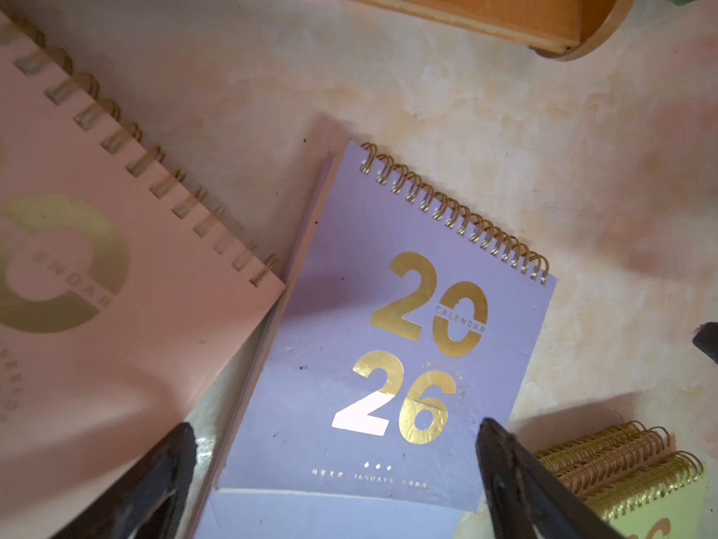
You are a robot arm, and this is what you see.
Question: closest to cam between the spot at pixel 278,304 and the spot at pixel 173,218?
1. the spot at pixel 278,304 2. the spot at pixel 173,218
Answer: 2

Question: closest to cam between the spot at pixel 327,273 and the spot at pixel 176,345?
1. the spot at pixel 176,345 2. the spot at pixel 327,273
Answer: 1

Question: closest to cam between the spot at pixel 526,383 and the spot at pixel 422,506?
1. the spot at pixel 422,506 2. the spot at pixel 526,383
Answer: 1

Question: From the camera, how far is the spot at pixel 142,37?
1. 9.4 centimetres 2. 4.9 centimetres 3. 2.6 centimetres 4. 1.3 centimetres
Answer: 1

